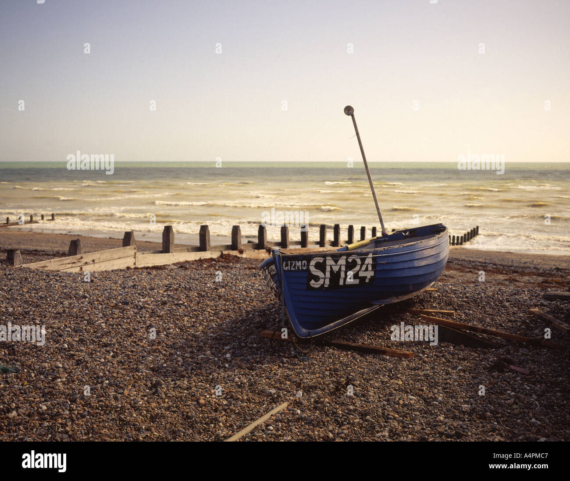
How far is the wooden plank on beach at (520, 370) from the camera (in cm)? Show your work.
Opposite edges: (508, 367), (529, 373)
Physical size ≈ 32.5 cm
Apparent size = √((529 − 508)² + (373 − 367)²) = 22 px
Focal length ≈ 460 px
Depth = focal length × physical size / apparent size = 460 × 32.5 / 22 = 679.5 cm
